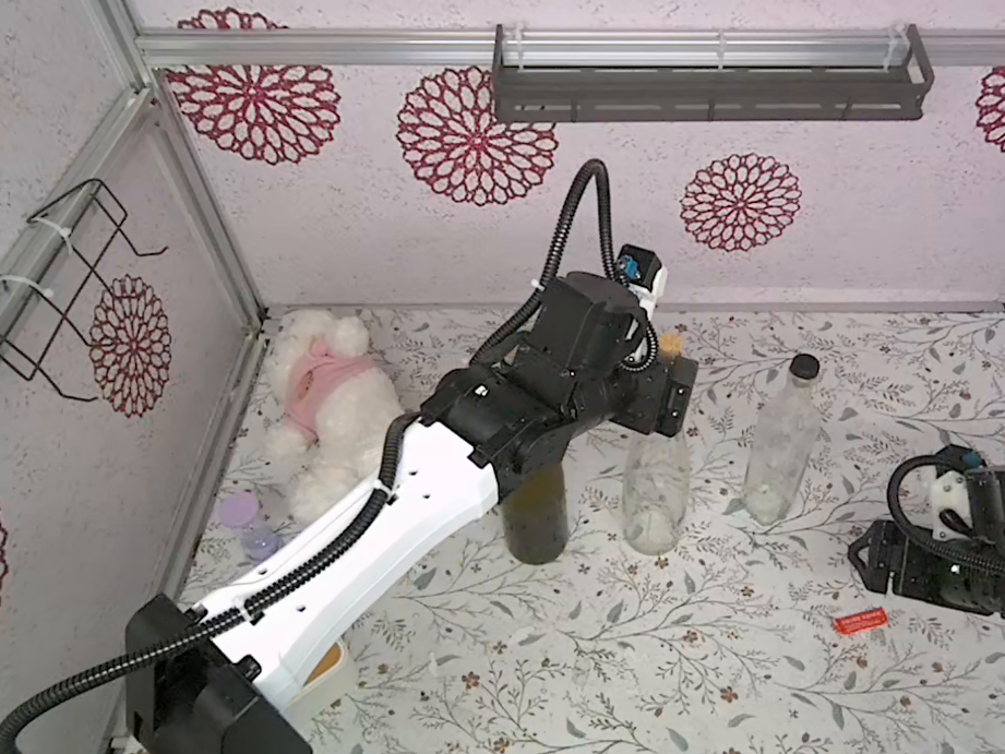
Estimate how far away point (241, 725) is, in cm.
40.7
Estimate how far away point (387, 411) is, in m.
0.977
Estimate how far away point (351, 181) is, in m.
1.106
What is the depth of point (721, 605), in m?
0.939
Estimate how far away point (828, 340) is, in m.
1.203
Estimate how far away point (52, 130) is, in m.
0.831
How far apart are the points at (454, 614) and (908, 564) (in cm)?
49.8
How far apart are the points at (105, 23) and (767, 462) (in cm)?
89.5
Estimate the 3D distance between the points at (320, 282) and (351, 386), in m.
0.286
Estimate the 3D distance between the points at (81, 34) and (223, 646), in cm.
77.2
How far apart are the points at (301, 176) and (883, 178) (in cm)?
79.1
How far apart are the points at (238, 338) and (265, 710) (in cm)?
96.1
